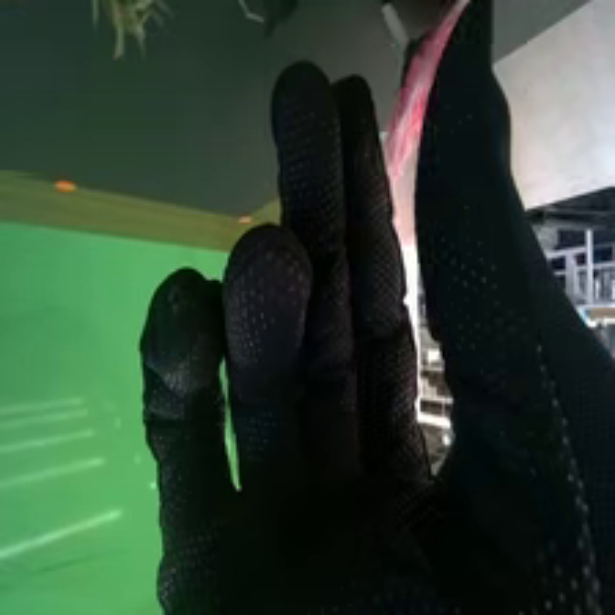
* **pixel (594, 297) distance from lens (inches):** 96.9
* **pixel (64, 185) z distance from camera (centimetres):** 24.6
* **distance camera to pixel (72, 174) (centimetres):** 23.6
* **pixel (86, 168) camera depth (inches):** 9.2
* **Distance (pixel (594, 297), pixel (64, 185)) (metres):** 3.316
